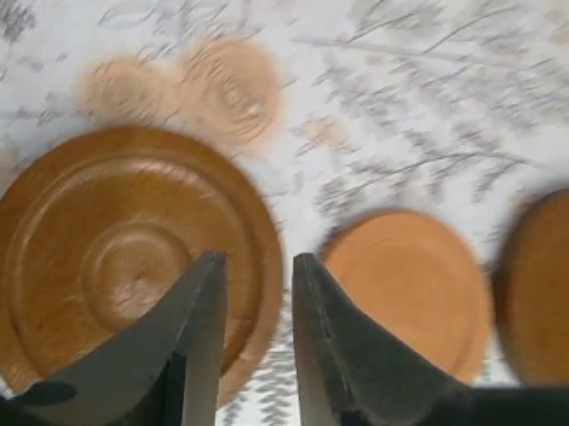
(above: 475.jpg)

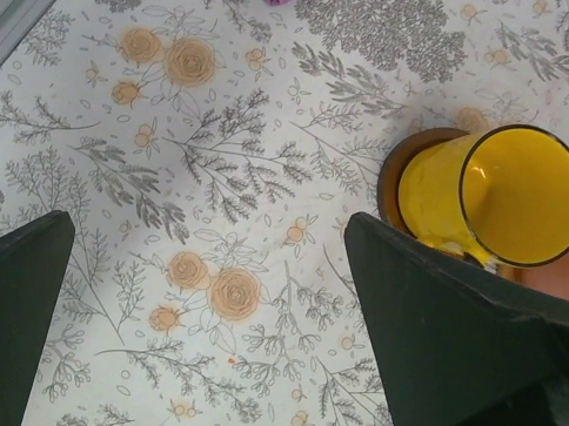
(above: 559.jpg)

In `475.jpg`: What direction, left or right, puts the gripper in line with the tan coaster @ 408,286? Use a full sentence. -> For alignment with the tan coaster @ 408,286, the direction of travel is right.
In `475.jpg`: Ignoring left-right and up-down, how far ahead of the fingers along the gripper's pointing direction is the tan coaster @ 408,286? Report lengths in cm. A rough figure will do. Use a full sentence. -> Depth-wise, along the approach, the tan coaster @ 408,286 lies in front of the fingers by 7 cm.
